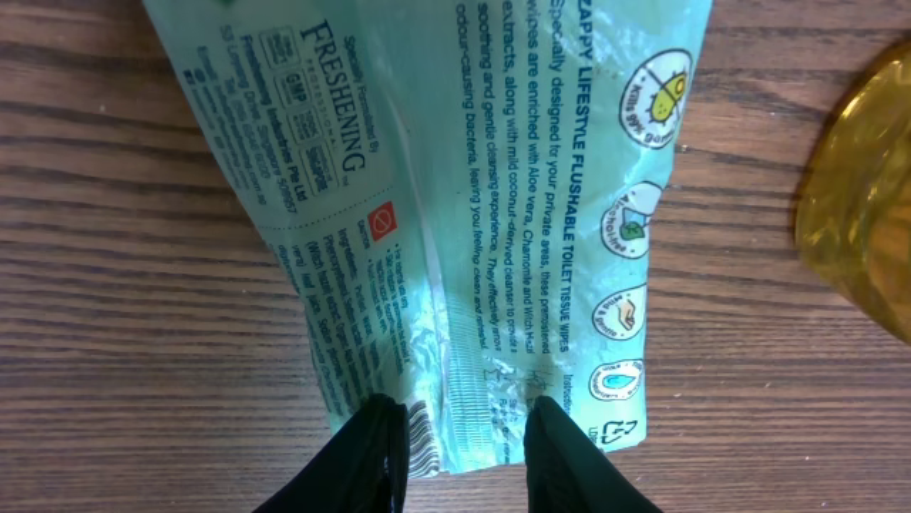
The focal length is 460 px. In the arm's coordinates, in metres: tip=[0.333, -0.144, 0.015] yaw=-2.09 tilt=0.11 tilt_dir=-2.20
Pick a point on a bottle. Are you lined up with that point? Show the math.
Bottle: at (851, 223)
Where the gripper would land: (448, 387)
Gap right in the image ≈ 0.087 m
Gap up in the image ≈ 0.036 m
Image right, in the arm's axes = (cos(yaw), sin(yaw)) = (cos(-2.09), sin(-2.09)) = (-0.496, -0.868)
Image up, in the arm's axes = (-sin(yaw), cos(yaw)) = (0.868, -0.496)
Move = gap right * image right + gap up * image up = 0.087 * (-0.496, -0.868) + 0.036 * (0.868, -0.496) = (-0.012, -0.093) m
New position = tip + move = (0.333, -0.144) + (-0.012, -0.093) = (0.321, -0.237) m
Distance to move = sqrt((-0.012)^2 + (-0.093)^2) = 0.094 m
Lined up (within 0.02 m)? 0.094 >= 0.02, so no
